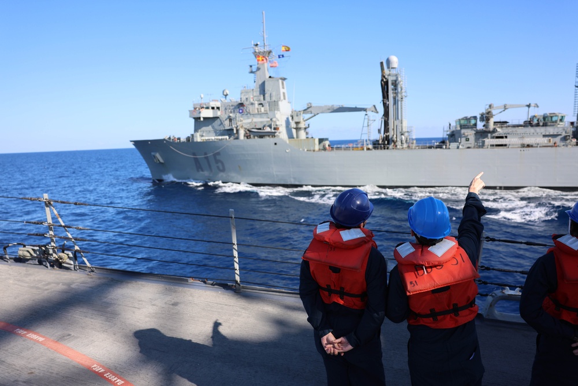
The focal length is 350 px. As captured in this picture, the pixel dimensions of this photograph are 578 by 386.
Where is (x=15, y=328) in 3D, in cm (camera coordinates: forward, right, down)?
(343, -271, 135)

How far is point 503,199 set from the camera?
64.1 feet

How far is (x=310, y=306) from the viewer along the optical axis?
205 centimetres

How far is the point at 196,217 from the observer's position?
61.9 feet

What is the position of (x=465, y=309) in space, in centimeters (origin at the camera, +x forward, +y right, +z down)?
(180, 92, 61)

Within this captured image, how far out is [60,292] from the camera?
4211mm

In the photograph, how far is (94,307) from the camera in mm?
3863

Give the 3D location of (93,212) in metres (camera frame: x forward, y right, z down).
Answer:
(21.33, -12.05, 1.21)

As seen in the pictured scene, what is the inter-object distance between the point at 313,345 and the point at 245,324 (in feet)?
2.46

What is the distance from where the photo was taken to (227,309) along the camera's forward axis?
3.71 metres

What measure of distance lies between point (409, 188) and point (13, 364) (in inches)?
887

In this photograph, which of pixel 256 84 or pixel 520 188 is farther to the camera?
pixel 256 84

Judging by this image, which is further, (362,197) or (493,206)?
(493,206)

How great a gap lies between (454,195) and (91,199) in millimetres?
25429

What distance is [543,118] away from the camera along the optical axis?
22.3 metres

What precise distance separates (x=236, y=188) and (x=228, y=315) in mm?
21078

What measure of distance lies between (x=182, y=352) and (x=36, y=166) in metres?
84.5

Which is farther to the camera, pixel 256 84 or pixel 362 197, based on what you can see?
pixel 256 84

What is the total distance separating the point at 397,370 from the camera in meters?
2.70

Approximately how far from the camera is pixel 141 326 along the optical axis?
3.46 m

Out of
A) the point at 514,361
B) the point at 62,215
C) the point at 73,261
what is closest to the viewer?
the point at 514,361

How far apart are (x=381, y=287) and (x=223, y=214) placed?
16.3 meters

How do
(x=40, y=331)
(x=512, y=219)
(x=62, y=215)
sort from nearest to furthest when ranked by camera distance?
(x=40, y=331) < (x=512, y=219) < (x=62, y=215)
